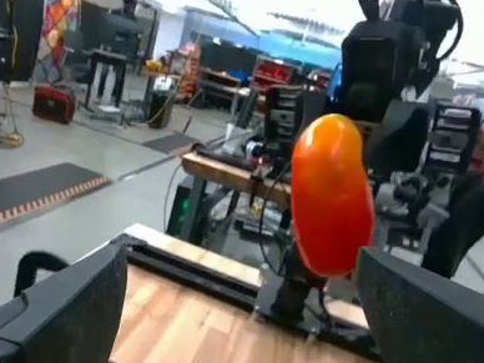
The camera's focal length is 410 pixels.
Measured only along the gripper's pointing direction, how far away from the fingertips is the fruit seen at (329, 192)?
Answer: 170 mm.
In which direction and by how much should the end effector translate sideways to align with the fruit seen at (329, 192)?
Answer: 71 mm to the right.
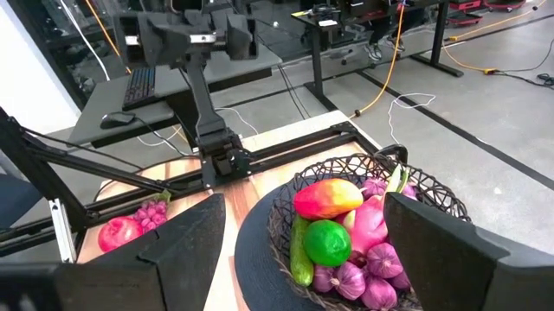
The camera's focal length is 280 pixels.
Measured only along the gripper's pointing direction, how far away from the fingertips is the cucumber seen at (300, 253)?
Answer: 254 mm.
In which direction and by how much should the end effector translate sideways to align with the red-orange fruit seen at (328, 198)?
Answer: 61 mm to the right.
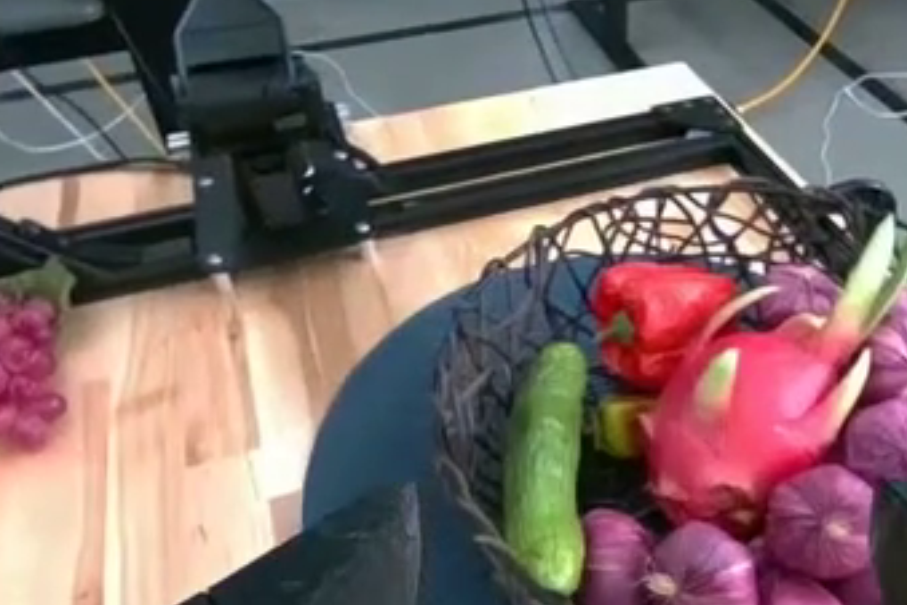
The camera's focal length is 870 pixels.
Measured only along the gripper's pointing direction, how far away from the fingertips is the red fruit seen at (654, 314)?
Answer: 345 mm.
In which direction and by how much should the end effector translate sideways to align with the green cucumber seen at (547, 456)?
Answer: 24 mm to the left.
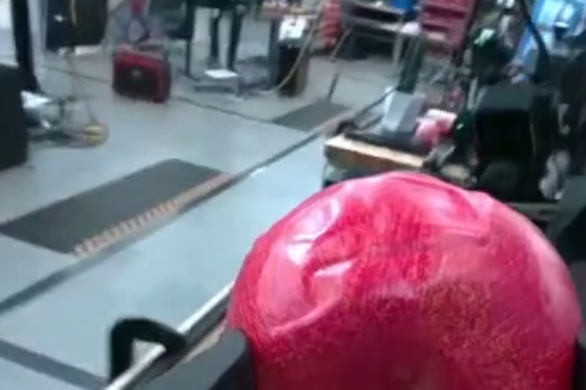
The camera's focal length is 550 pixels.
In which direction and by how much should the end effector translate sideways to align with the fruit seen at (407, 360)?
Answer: 4 mm to the left.
